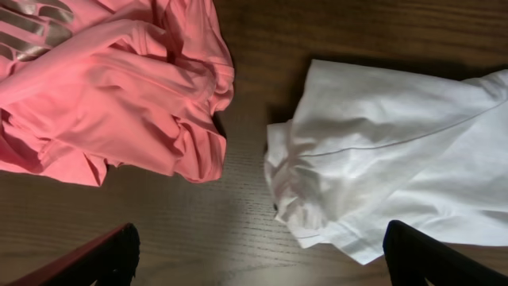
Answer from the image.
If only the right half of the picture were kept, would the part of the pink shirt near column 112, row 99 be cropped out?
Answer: yes
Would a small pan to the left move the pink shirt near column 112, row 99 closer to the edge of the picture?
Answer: no
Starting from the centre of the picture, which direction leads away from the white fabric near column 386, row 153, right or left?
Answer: left
